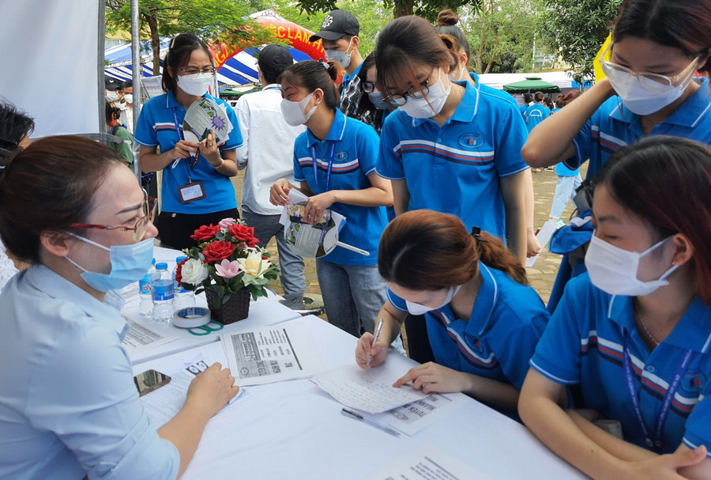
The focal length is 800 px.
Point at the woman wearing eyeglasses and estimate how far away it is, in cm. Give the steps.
Location: (449, 137)
Edge pixels: (385, 28), (522, 261)
Size in the image = sqrt((522 - 385)^2 + (261 - 28)^2) = 270 px
Actual size: about 70.6 cm
Depth = focal length * actual size / size in the image = 800 * 70.6 / 270 = 209.2 cm
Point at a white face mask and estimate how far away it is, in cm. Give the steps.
Location: (620, 269)
Edge pixels: (585, 258), (668, 284)
Size in the image = sqrt((668 - 585)^2 + (284 - 258)^2) = 87 px
Actual size: about 15.4 cm
Depth = focal length * actual size / size in the image = 800 * 15.4 / 87 = 141.6 cm
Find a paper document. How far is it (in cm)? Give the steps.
Location: (369, 386)
Edge pixels: (311, 380), (426, 395)
Size in the image = sqrt((426 - 311)^2 + (395 - 380)^2) = 116 px
Actual size: about 24.4 cm
Depth = focal length * actual size / size in the image = 800 * 24.4 / 116 = 168.3 cm
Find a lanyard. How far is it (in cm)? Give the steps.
Location: (667, 397)
Edge pixels: (621, 326), (659, 452)
Size in the image = sqrt((659 - 621)^2 + (452 - 326)^2) = 132 px
Actual size: about 23.7 cm
Depth = focal length * actual size / size in the image = 800 * 23.7 / 132 = 143.6 cm
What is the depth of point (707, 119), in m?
1.63
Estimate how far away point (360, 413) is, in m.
1.58
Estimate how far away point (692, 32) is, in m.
1.55
